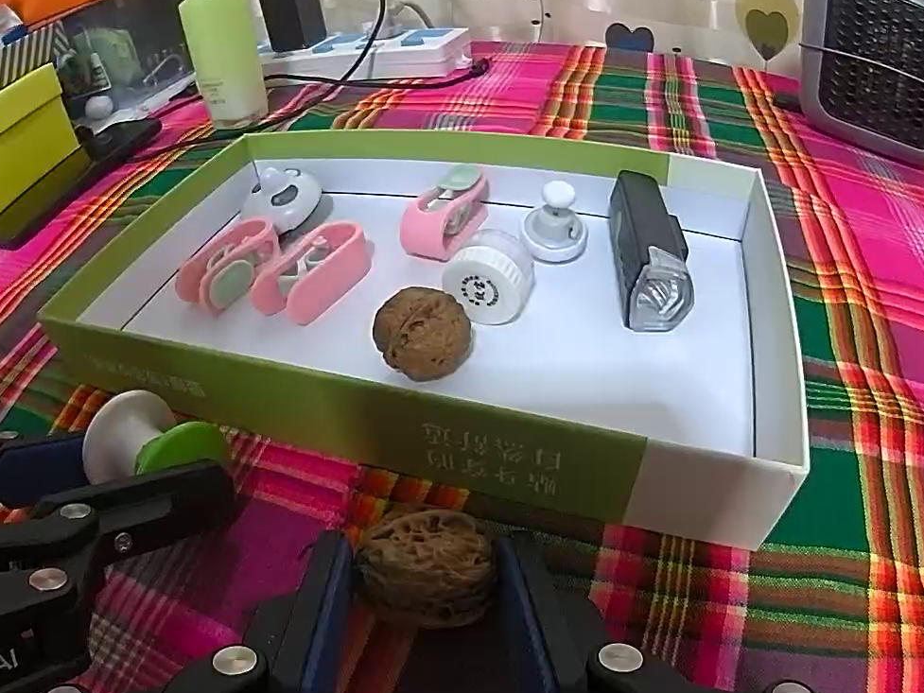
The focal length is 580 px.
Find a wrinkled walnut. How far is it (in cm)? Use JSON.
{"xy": [424, 568], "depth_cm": 11.0}
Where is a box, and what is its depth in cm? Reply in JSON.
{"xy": [329, 422], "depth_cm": 14.9}
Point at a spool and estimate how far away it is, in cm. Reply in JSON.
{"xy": [145, 436], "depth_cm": 14.3}
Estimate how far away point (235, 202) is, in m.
0.27
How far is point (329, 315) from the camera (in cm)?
20.6
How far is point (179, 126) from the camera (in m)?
0.41
